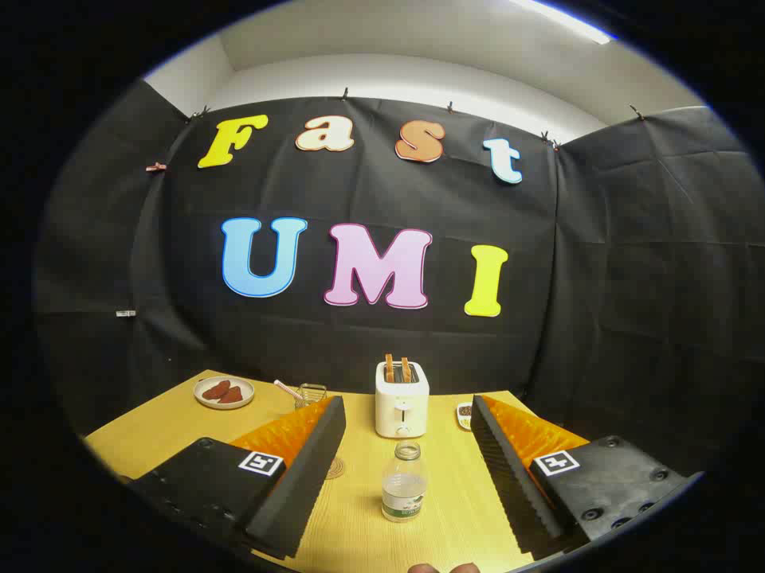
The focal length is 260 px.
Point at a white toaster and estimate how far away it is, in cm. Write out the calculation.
Location: (402, 398)
Edges: (374, 396), (429, 396)
Span in the image = 429 - 374 = 55 px
Real span ≈ 11.8 cm
Depth = focal length · real span / span in the image = 260 · 11.8 / 55 = 55.8 cm
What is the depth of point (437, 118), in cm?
84.7
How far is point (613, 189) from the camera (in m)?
0.750
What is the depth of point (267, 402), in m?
0.636
